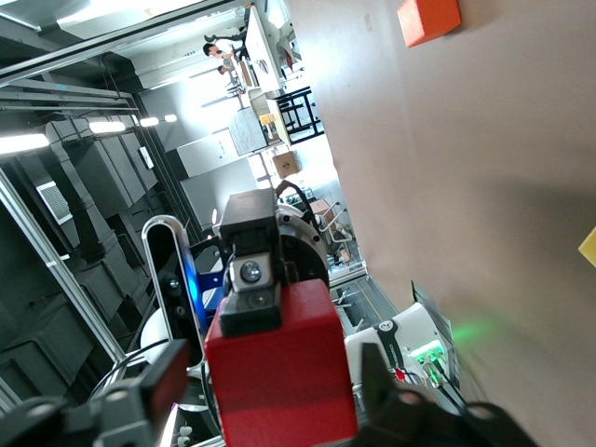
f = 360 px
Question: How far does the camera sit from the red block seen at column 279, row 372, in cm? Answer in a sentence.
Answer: The red block seen at column 279, row 372 is at a depth of 14.2 cm.

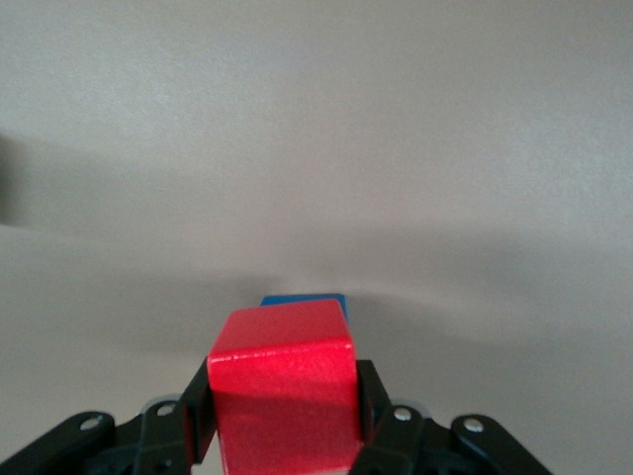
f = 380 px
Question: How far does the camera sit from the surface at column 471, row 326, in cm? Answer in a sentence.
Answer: The surface at column 471, row 326 is at a depth of 23.0 cm.

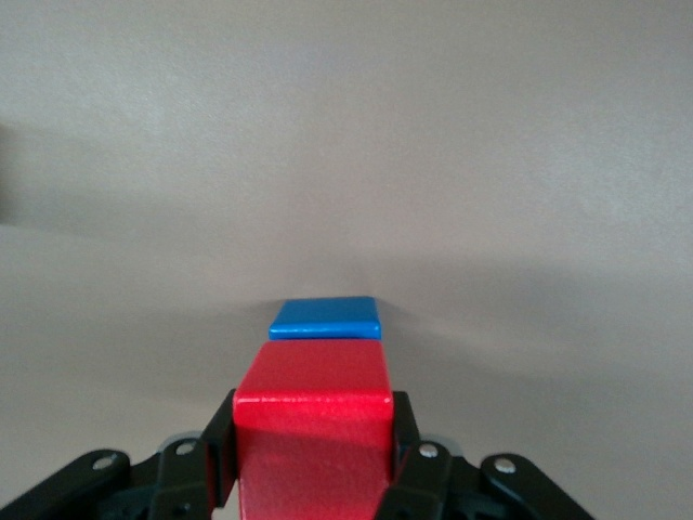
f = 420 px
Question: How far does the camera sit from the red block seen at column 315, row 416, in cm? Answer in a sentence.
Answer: The red block seen at column 315, row 416 is at a depth of 13.4 cm.

